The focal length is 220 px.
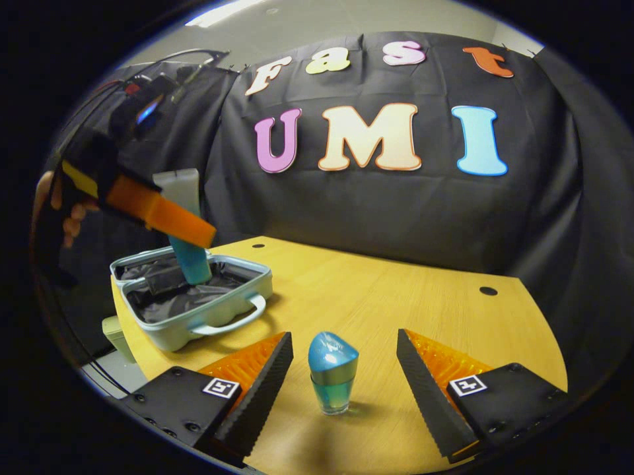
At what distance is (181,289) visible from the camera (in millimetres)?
452

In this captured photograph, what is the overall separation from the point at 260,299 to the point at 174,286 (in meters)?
0.267

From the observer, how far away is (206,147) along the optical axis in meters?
0.983

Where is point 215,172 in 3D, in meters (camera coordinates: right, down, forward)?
(-0.569, -0.403, 1.030)

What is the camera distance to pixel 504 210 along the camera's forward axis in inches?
19.03

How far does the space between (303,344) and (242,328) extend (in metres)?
0.129

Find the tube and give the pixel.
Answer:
(194, 263)

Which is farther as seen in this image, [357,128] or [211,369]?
[357,128]

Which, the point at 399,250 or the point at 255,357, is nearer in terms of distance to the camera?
the point at 255,357

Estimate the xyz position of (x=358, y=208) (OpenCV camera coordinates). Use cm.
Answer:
(14.7, -11.9, 73.4)

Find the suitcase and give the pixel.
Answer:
(201, 300)

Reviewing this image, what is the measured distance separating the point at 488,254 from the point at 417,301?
0.360 metres

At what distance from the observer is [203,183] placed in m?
1.060

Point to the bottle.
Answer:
(332, 373)

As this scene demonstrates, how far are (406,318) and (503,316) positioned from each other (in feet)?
0.801

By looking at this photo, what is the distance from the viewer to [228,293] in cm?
36.3

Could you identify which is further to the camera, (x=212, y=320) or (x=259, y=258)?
(x=259, y=258)

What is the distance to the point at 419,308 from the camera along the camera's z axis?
41.1 cm

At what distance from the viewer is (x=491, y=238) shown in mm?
521

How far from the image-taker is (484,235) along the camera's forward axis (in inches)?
20.97
